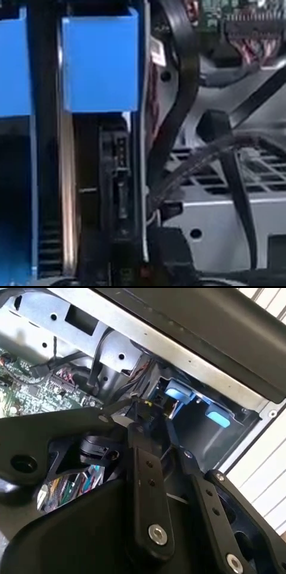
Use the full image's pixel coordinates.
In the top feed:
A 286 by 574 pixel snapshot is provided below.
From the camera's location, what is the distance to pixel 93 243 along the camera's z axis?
0.162 metres

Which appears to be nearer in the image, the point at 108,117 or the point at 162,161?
the point at 108,117

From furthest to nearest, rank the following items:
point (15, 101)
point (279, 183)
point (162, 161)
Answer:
point (279, 183)
point (162, 161)
point (15, 101)

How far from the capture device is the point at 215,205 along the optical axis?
0.233m

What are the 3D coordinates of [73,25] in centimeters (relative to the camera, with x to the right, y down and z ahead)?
(-1.9, -3.1, 15.2)

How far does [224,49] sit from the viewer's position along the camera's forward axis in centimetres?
30.0

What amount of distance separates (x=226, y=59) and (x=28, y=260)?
5.74 inches

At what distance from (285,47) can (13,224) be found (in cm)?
16.0

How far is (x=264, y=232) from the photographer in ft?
0.783

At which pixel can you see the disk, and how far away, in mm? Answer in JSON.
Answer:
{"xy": [81, 202], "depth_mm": 170}

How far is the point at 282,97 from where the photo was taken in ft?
1.059

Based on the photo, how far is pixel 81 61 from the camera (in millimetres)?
155

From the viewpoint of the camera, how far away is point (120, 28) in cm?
15.5

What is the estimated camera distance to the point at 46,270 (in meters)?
0.206

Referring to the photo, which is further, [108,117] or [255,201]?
[255,201]

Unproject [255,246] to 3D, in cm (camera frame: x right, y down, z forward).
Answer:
(4.2, 3.9, 23.4)

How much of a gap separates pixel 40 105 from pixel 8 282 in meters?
0.072

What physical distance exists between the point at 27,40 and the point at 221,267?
0.424 feet
